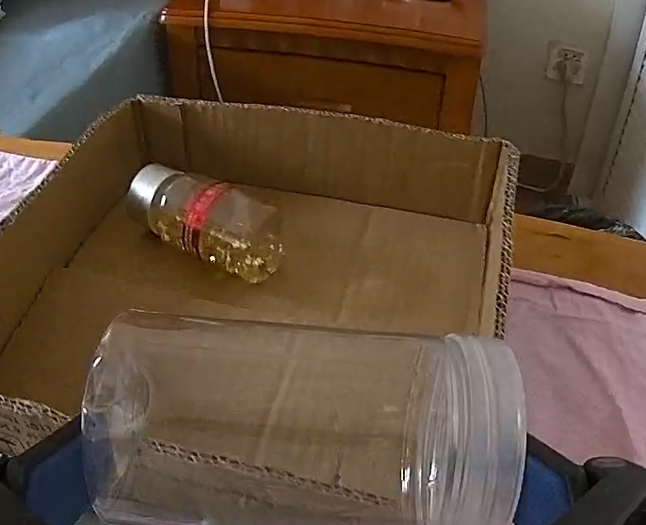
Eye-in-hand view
* **depth reading for the spot at (255, 83):** 94cm
* **camera-to-spot at (148, 82) distance:** 96cm
* **the spot at (437, 52) depth:** 86cm
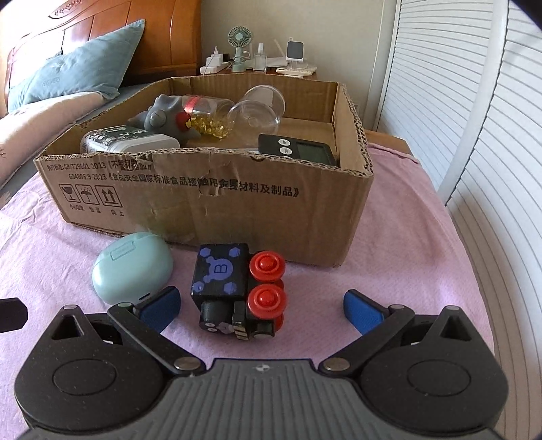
* **depth reading for the spot at (101, 286):** 13cm
* **camera-to-spot at (159, 89) distance:** 29cm
* **the spot at (263, 129) depth:** 23cm
